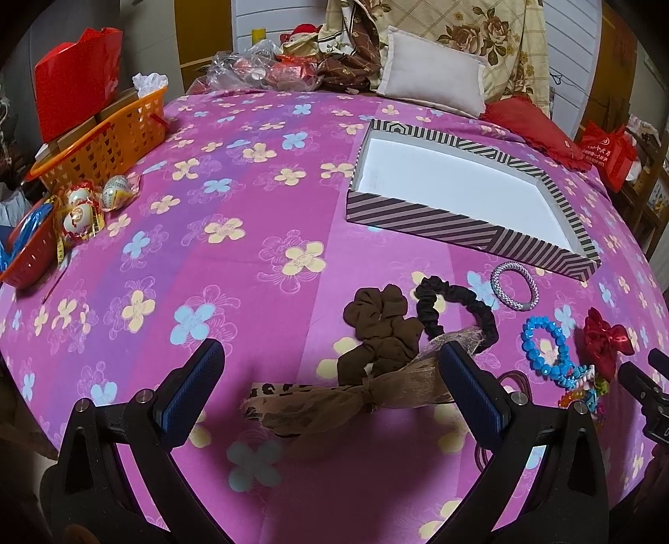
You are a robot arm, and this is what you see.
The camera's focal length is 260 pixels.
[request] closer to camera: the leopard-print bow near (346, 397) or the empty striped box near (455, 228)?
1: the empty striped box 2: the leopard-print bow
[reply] 2: the leopard-print bow
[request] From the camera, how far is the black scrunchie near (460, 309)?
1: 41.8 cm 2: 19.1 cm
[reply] 2: 19.1 cm
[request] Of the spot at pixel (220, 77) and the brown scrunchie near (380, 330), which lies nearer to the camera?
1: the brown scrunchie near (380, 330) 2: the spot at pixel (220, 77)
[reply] 1: the brown scrunchie near (380, 330)
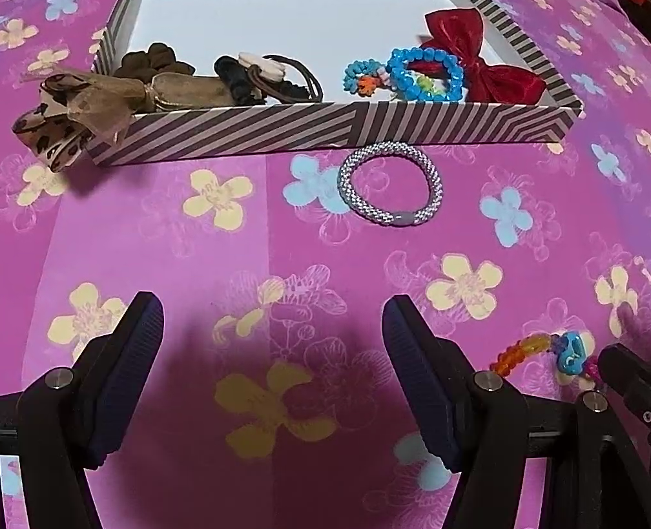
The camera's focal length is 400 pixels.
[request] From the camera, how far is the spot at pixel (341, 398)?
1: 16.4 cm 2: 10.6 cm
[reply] 1: 16.4 cm
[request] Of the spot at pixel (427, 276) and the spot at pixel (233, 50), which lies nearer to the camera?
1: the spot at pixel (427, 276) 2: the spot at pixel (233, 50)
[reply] 1: the spot at pixel (427, 276)
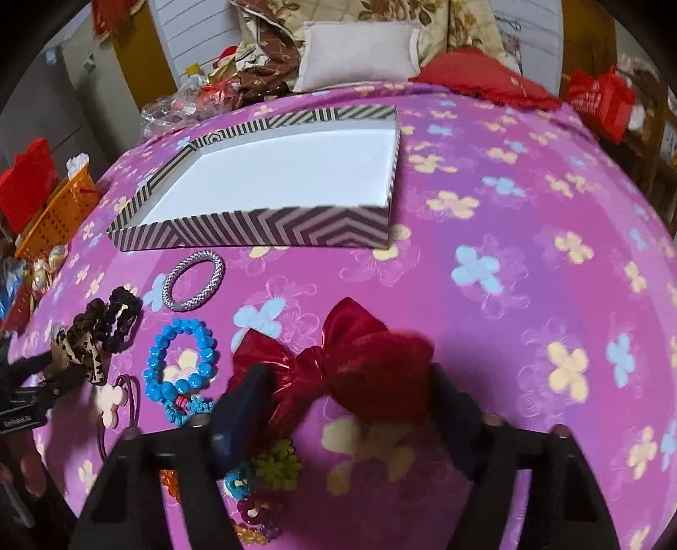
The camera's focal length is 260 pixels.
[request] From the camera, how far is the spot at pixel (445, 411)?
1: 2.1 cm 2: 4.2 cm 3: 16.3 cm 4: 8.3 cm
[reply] 4: 8.3 cm
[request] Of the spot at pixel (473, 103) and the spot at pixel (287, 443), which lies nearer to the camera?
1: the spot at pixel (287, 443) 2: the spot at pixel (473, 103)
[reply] 1: the spot at pixel (287, 443)
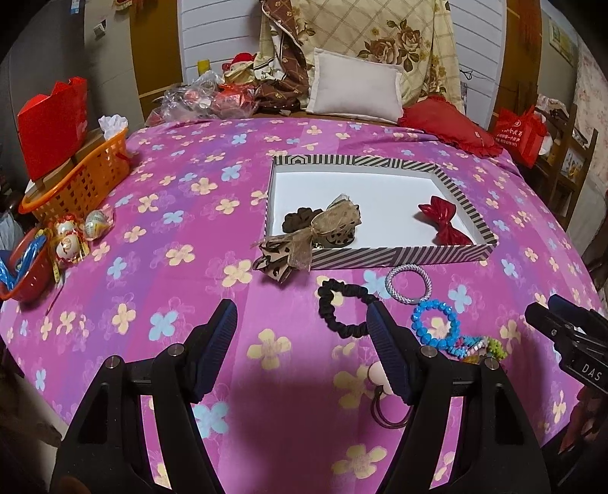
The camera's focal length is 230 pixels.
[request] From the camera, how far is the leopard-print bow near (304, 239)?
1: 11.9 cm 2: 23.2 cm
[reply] 2: 23.2 cm
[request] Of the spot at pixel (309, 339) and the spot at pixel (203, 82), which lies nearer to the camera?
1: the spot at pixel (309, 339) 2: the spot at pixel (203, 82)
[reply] 1: the spot at pixel (309, 339)
